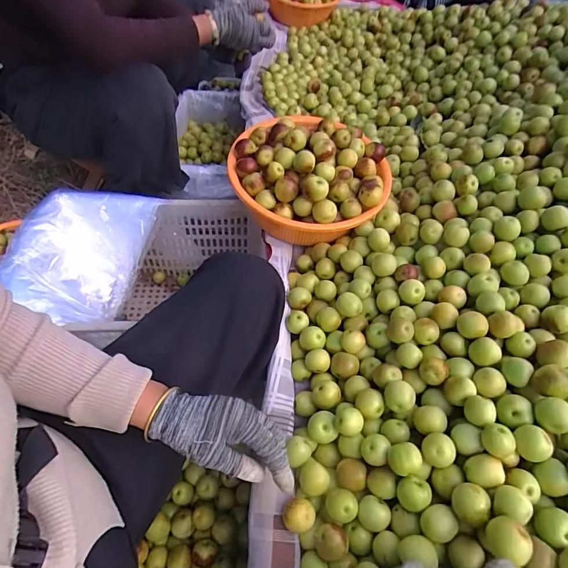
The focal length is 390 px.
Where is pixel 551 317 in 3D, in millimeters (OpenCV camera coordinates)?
(328, 42, 484)

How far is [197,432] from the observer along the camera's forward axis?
376 millimetres

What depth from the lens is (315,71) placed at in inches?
43.19

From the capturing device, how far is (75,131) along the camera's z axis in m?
0.927

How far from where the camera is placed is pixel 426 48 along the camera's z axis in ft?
3.456

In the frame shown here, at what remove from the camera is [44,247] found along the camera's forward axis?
2.575ft

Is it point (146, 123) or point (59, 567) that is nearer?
point (59, 567)

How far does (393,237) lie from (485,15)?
72.8cm

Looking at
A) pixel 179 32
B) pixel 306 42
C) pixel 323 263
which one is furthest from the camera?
pixel 306 42

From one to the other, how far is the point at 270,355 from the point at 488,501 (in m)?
0.281

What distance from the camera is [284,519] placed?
15.88 inches

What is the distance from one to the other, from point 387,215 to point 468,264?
5.57 inches

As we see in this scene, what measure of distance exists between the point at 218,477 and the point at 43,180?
1.274 m

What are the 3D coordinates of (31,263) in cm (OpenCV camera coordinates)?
(-48.7, -4.0, 76.1)

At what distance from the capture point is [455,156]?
0.705 m

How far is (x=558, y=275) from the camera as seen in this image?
1.750ft

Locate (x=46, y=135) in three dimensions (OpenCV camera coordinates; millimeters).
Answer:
(-607, -379, 1008)

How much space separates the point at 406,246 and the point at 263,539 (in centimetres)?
42.8

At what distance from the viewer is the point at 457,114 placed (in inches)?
33.46

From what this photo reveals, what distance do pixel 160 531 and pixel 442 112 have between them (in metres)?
0.964

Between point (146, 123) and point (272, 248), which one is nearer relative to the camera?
point (272, 248)

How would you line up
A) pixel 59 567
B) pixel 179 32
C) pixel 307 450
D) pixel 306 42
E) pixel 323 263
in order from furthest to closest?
pixel 306 42
pixel 179 32
pixel 323 263
pixel 307 450
pixel 59 567

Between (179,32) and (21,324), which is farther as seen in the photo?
(179,32)
